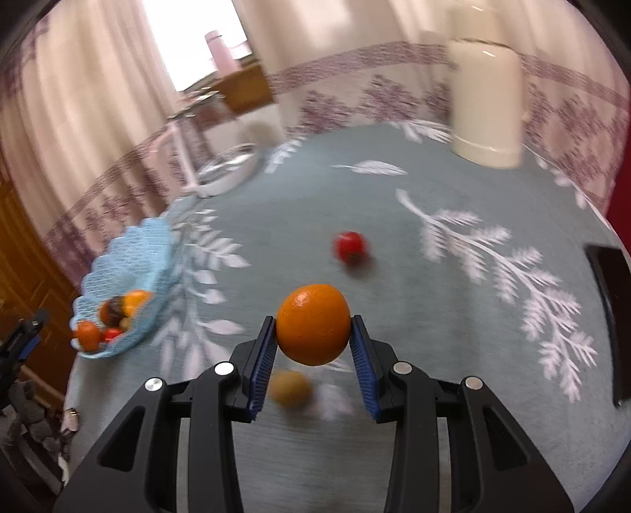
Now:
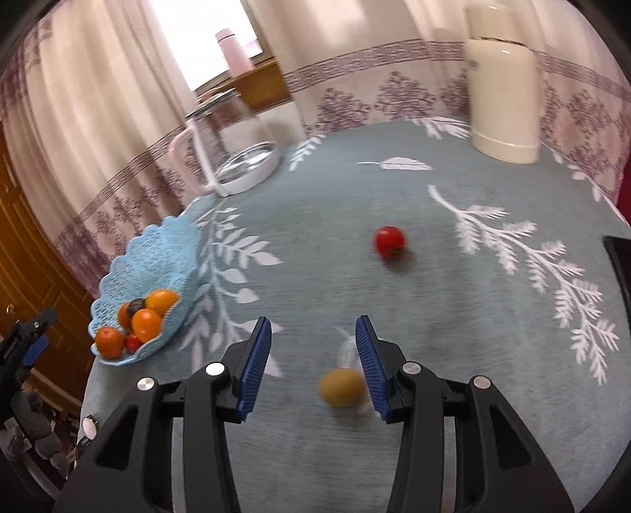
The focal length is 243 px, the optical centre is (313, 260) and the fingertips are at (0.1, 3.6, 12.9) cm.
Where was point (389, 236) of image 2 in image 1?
[348, 241]
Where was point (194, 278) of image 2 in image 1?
[168, 278]
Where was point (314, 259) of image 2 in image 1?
[278, 263]
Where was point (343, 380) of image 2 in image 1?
[291, 382]
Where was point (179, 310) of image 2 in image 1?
[152, 308]
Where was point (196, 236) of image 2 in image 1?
[173, 238]
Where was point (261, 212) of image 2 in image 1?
[235, 215]
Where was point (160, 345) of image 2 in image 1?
[134, 341]
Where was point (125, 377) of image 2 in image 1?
[102, 370]
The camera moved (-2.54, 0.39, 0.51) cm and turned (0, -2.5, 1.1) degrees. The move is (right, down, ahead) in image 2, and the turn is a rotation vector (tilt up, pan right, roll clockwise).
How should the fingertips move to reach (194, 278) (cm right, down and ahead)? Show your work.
Same point in image 1: (168, 278)
Lens distortion: too large to triangulate
Estimated depth ≈ 22.5 cm
Right of the camera ≈ -12.0 cm
Down from the camera ≈ 1.8 cm
From the fingertips = (right, down, depth) - fingertips = (-12.0, 1.8, 22.5) - (0.1, 3.6, 12.9) = (-12.1, -1.8, 9.6) cm
Between the fingers? no
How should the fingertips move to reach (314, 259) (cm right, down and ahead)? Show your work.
Same point in image 1: (278, 263)
Lens distortion: small
Without the rotation = (278, 263) rotated by (0, 2.5, -1.1) degrees = (289, 264)
Disparity in x = 289 - 314 = -25 px
Pixels from centre = 289 - 313 = -24 px
Depth = (focal length × move right - pixels from centre × move ahead) / disparity = (243 × (-2.54) - (-24) × 0.51) / (-25) = (-617.22 - (-12.24)) / (-25) = -604.98 / (-25) = 24.2 cm
Right of the camera = (x - centre x) × depth / focal length = (314 - 313) × 24.2 / 243 = 0.1 cm
Down from the camera = (y - centre y) × depth / focal length = (259 - 260) × 24.2 / 243 = -0.1 cm
From the fingertips = (right, down, depth) - fingertips = (0.1, -0.1, 24.2) - (0.1, 3.6, 12.9) = (0.0, -3.7, 11.3) cm
Between the fingers? no
